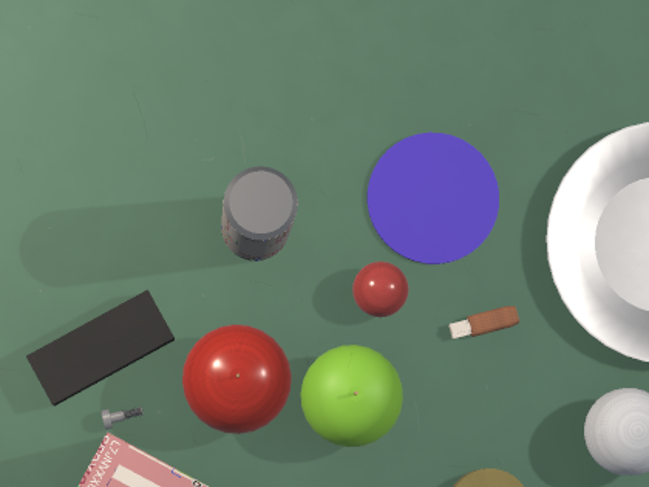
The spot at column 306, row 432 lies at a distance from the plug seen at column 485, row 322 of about sixteen centimetres.
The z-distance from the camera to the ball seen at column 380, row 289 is one hundred forty-nine centimetres.
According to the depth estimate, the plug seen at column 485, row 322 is one hundred fifty-two centimetres from the camera.
